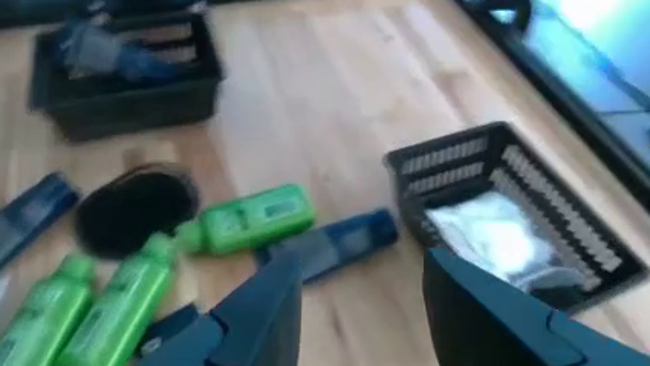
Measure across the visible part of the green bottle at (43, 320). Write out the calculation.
True span ≈ 3.5 cm
Edges: (20, 306), (69, 337)
Span in the image = sqrt((69 - 20)^2 + (337 - 306)^2) = 58 px
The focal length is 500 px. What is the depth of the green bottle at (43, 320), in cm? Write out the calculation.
Distance from the camera = focal length * true span / span in the image = 500 * 3.5 / 58 = 30.2 cm
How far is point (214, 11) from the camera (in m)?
0.577
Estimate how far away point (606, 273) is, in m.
0.327
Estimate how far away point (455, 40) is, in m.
0.564
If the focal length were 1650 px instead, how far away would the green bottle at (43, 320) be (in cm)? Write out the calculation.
Distance from the camera = focal length * true span / span in the image = 1650 * 3.5 / 58 = 99.6 cm
